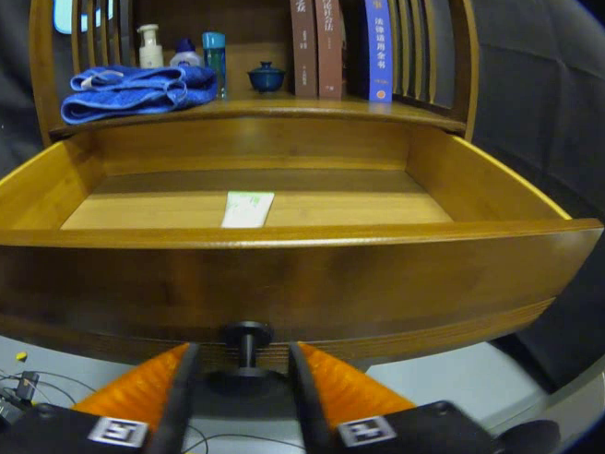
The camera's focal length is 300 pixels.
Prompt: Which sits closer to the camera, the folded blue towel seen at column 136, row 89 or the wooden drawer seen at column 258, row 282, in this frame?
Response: wooden drawer

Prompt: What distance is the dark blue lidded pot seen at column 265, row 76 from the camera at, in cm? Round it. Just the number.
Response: 47

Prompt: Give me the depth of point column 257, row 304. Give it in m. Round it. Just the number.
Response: 0.13

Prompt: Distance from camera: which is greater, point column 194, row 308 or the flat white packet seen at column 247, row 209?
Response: flat white packet seen at column 247, row 209

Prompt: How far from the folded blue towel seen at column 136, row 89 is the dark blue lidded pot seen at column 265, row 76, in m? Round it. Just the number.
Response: 0.26

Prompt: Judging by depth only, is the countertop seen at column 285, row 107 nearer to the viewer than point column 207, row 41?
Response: Yes

